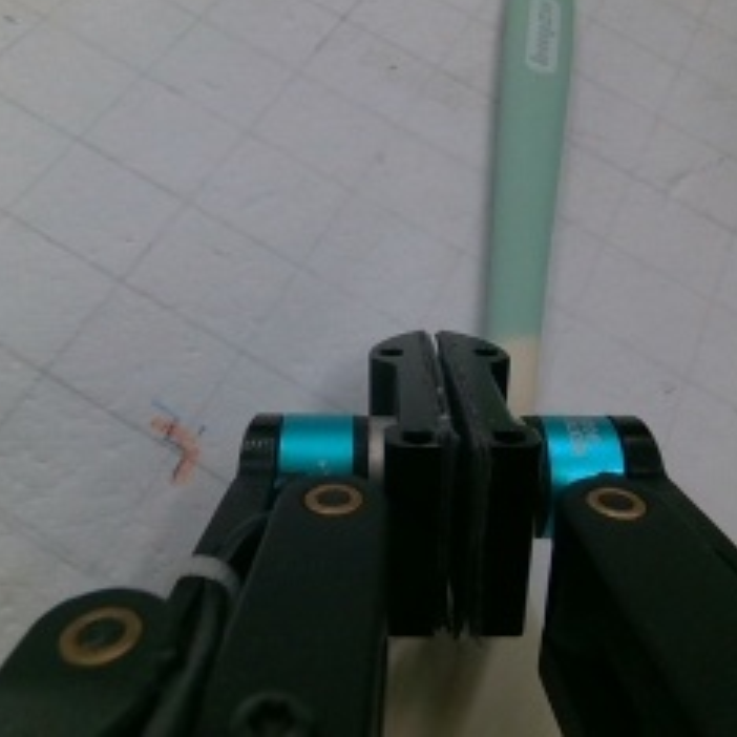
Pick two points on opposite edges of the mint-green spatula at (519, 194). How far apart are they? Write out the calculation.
Actual span ~ 1.4 cm
Edges: (488, 192), (554, 197)
Span in pixels = sqrt((554 - 488)**2 + (197 - 192)**2) = 66 px
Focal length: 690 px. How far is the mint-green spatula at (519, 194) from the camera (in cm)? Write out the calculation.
Distance from the camera = focal length * actual span / span in pixels = 690 * 1.4 / 66 = 14.6 cm
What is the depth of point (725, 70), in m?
0.165
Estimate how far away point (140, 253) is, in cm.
11.9
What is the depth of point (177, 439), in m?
0.107
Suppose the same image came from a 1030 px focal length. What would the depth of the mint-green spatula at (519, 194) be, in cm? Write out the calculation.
Distance from the camera = focal length * actual span / span in pixels = 1030 * 1.4 / 66 = 21.8 cm
